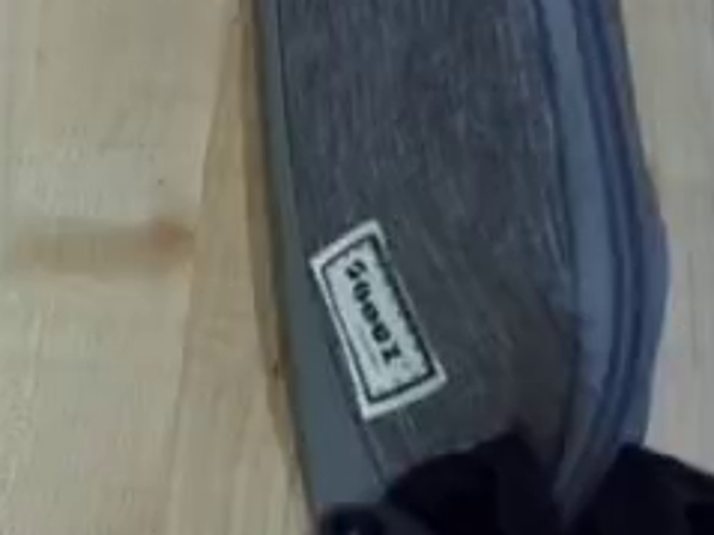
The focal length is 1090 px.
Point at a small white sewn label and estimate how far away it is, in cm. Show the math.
Pixel: (398, 372)
Edges: (335, 239), (408, 406)
Span in pixels = sqrt((408 - 335)^2 + (406 - 239)^2) = 182 px
True span ≈ 3.9 cm
Depth = focal length * true span / span in pixels = 1090 * 3.9 / 182 = 23.4 cm
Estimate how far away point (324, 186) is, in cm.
23.1
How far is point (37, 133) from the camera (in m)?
0.274
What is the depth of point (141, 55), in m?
0.285
